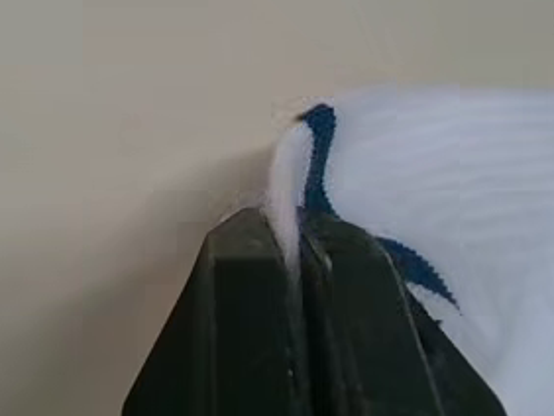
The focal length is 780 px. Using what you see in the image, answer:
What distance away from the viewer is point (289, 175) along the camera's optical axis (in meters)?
0.11

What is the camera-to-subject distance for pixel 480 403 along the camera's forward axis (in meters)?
0.07

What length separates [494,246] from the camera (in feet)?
0.40

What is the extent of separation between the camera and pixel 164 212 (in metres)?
0.12

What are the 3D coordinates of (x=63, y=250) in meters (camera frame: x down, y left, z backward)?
(0.006, 0.031, -0.112)

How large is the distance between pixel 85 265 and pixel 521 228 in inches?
2.68

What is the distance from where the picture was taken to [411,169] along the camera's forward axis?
12.3cm

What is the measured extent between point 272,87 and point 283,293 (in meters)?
0.08

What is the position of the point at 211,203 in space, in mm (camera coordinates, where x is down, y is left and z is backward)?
(-1, 11, -125)

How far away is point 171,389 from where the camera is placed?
6.5 centimetres

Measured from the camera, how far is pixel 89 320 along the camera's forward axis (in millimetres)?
109

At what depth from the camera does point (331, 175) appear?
0.387ft

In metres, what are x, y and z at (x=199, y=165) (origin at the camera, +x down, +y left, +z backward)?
(-0.007, 0.013, -0.128)

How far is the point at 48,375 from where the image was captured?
0.337 ft
